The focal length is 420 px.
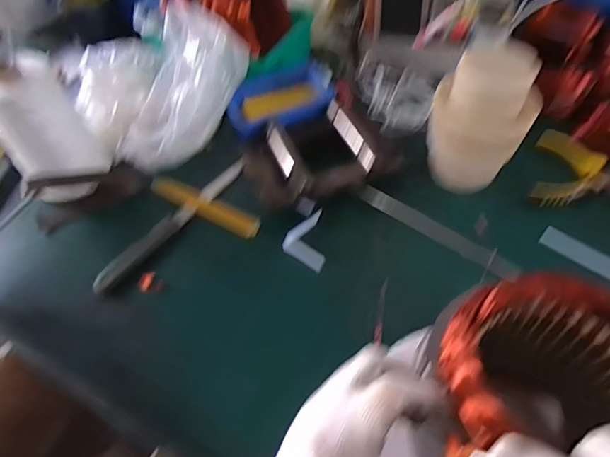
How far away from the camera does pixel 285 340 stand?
0.559 m

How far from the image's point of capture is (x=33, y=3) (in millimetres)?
846

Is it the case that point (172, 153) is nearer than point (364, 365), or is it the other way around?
point (364, 365)

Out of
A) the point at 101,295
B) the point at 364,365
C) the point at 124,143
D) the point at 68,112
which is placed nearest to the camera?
the point at 364,365

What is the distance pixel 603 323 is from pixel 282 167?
36.9 cm

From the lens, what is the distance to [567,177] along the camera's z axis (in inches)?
21.57

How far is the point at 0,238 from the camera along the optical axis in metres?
0.534

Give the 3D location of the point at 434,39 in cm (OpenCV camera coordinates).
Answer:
(20.1, -29.5, 65.2)

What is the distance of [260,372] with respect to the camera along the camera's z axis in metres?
0.554

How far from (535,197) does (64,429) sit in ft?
3.448

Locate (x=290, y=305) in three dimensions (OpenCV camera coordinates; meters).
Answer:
(-0.019, 0.102, 0.554)

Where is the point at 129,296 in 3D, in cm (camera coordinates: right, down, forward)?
(-20.3, 7.8, 48.4)

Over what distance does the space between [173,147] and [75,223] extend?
0.544ft

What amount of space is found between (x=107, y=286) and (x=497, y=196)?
49.8cm

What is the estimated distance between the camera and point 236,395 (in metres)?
0.543

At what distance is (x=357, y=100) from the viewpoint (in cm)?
67.0

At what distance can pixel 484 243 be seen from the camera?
1.720ft

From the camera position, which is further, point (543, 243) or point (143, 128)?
point (143, 128)

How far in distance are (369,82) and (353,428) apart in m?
0.555

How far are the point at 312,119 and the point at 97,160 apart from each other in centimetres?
31.7

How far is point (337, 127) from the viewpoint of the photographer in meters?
0.576

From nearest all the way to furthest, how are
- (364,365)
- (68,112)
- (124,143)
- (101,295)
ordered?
(364,365) < (101,295) < (68,112) < (124,143)

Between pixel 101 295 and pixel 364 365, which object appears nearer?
pixel 364 365
